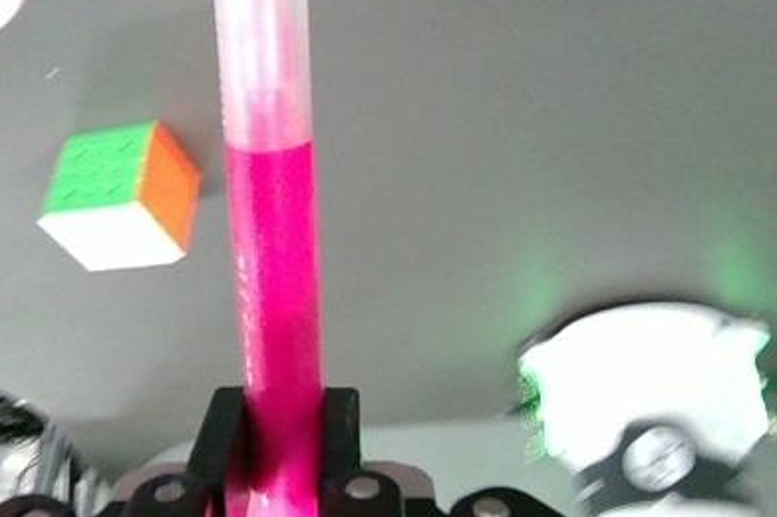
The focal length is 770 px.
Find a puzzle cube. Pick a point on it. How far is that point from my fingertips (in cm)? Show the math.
Where the fingertips would meet: at (287, 466), depth ≈ 16.4 cm
Puzzle cube: at (120, 205), depth ≈ 42.0 cm
Ahead = object depth − fingertip depth = 42.0 − 16.4 = 25.6 cm
Right of the fingertips ≈ -10.7 cm
Down from the fingertips ≈ -4.6 cm
Distance = √(ahead² + right² + down²) = √(25.6² + (-10.7)² + (-4.6)²) = 28.1 cm
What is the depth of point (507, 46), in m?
0.386
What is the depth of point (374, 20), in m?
0.378
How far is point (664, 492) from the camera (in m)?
0.520
